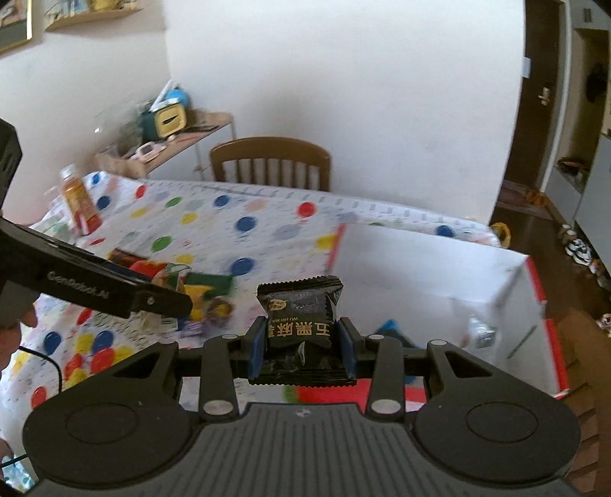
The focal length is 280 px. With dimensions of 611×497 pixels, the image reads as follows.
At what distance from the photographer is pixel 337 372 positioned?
113 millimetres

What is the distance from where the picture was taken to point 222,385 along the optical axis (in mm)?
64

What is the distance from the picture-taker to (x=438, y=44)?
75.9 centimetres

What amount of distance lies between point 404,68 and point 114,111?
1128mm

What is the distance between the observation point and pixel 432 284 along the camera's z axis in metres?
0.381

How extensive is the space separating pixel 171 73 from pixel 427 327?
4.967 ft

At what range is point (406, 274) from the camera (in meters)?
0.385

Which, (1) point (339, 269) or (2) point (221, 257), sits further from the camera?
(2) point (221, 257)

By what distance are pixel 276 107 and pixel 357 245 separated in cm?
100.0

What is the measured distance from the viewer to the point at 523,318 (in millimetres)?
279

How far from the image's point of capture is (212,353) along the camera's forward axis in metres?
0.081

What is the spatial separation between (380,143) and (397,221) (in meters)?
0.706

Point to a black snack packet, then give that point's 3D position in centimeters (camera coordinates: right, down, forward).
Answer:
(300, 317), at (-0.1, 2.8, 12.8)

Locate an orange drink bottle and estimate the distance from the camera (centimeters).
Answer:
(78,199), 52.6 centimeters

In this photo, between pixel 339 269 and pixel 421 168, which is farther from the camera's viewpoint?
pixel 421 168

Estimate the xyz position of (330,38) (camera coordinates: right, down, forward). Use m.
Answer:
(0.111, -0.844, 0.875)

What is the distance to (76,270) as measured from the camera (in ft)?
0.344

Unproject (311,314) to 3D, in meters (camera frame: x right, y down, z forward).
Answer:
(0.004, 0.027, 0.129)

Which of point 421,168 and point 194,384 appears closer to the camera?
point 194,384
